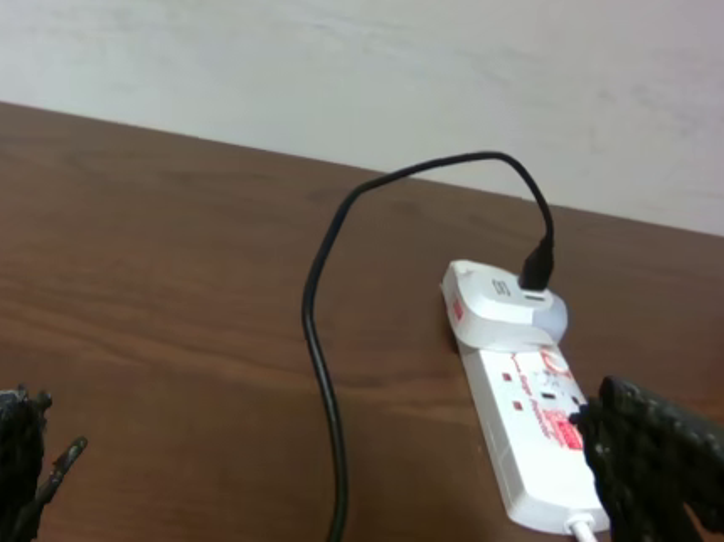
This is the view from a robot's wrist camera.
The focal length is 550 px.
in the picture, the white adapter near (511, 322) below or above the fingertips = Above
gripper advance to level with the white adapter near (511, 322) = 20.9 cm
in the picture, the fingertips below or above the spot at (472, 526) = Above
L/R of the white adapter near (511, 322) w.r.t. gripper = Right
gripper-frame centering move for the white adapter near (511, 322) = 12.6 cm to the right; 11.4 cm down
